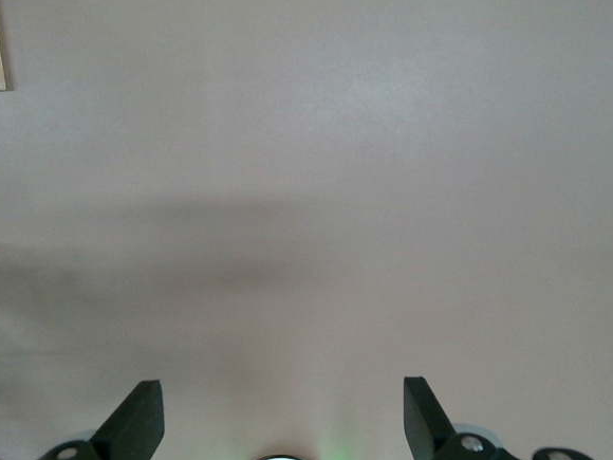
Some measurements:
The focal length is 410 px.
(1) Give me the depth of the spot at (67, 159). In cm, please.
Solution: 59.1cm
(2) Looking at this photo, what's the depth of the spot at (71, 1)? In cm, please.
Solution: 54.6cm
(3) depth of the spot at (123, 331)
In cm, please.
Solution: 65.0cm
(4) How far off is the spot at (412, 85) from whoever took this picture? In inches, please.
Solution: 22.3in
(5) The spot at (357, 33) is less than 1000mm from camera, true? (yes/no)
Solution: yes
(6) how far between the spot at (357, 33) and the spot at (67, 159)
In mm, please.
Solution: 447mm
